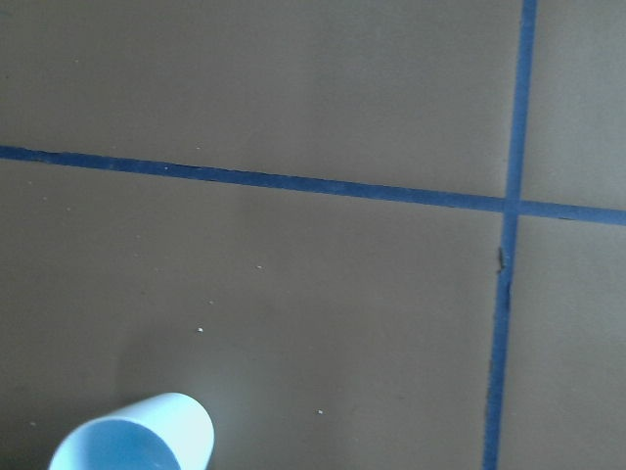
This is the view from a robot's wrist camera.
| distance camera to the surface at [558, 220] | 31 cm |
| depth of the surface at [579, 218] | 31 cm |
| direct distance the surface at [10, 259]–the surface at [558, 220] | 39 cm |
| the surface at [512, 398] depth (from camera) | 30 cm |
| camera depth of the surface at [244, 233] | 32 cm |
